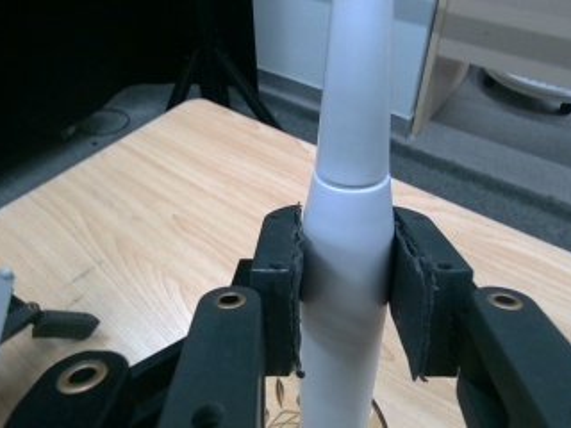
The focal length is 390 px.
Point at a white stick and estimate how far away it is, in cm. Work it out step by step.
Position in the image: (348, 223)
Opposite edges: (306, 212), (391, 215)
Size in the image = √((391 − 306)² + (215 − 212)²) = 85 px
Actual size ≈ 1.9 cm
Distance = focal length × actual size ÷ size in the image = 390 × 1.9 ÷ 85 = 8.7 cm
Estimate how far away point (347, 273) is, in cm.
8.9
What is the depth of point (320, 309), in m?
0.095
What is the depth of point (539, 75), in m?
1.125
